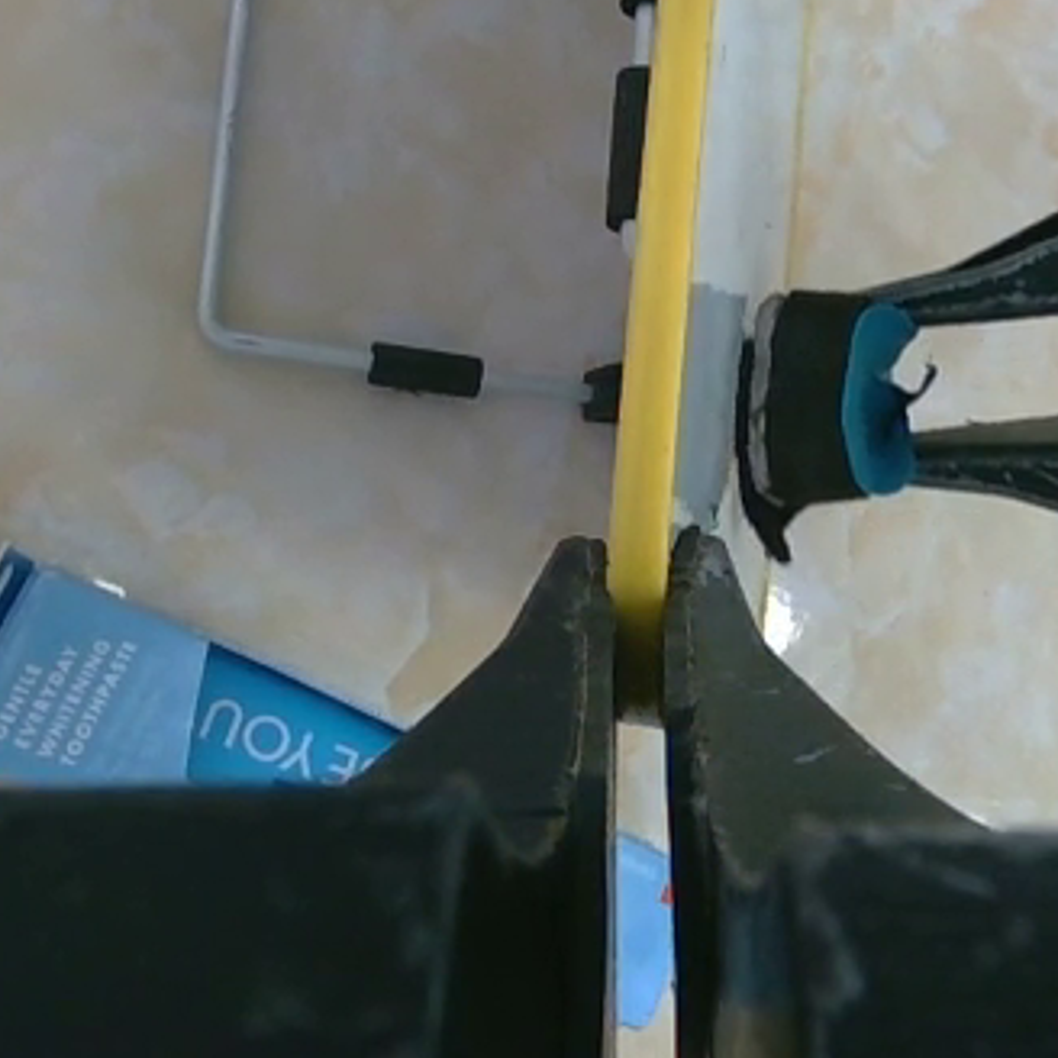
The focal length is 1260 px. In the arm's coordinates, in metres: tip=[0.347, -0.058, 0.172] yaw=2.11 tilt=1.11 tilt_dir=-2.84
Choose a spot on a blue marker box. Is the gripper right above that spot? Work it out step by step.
Blue marker box: pixel (66, 682)
Where the gripper would land: (358, 605)
Error right in the image ≈ -0.062 m
Error up in the image ≈ -0.016 m
Image right, in the arm's axes = (cos(yaw), sin(yaw)) = (cos(2.11), sin(2.11)) = (-0.513, 0.858)
Image up, in the arm's axes = (-sin(yaw), cos(yaw)) = (-0.858, -0.513)
Move = error right · image right + error up · image up = -0.062 · (-0.513, 0.858) + (-0.016) · (-0.858, -0.513) = (0.046, -0.045) m
Target = tip + move = (0.347, -0.058) + (0.046, -0.045) = (0.393, -0.103) m
Distance to move = √(0.046² + (-0.045)²) = 0.064 m
Lined up (within 0.02 m)? 0.064 ≥ 0.02, so no
